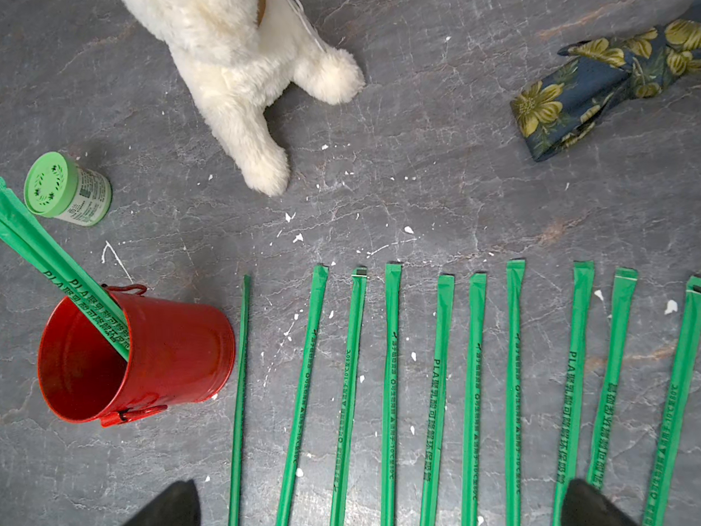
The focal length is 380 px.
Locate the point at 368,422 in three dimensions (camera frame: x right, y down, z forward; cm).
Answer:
(1.7, 12.9, 31.9)

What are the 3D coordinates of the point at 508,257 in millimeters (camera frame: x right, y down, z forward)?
(132, -4, 303)

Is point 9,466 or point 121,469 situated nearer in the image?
point 121,469

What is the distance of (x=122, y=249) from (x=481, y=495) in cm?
44.7

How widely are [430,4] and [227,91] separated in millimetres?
214

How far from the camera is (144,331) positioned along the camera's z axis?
0.975ft

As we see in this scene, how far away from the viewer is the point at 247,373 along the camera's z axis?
1.220ft

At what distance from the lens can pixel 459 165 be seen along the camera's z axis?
1.095 feet

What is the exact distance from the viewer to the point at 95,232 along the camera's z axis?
485 mm

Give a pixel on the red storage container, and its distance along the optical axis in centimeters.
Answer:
[181, 355], 32.3 centimeters

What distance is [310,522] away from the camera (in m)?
0.321

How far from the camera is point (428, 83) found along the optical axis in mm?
360

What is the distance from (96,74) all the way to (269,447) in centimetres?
50.1

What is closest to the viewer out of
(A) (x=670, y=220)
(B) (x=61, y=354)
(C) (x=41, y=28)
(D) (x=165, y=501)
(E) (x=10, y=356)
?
(D) (x=165, y=501)

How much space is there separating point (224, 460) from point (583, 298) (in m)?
0.345

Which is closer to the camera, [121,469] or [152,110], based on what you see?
[121,469]

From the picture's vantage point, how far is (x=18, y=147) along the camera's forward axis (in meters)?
0.574

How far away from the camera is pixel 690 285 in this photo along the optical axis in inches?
9.79
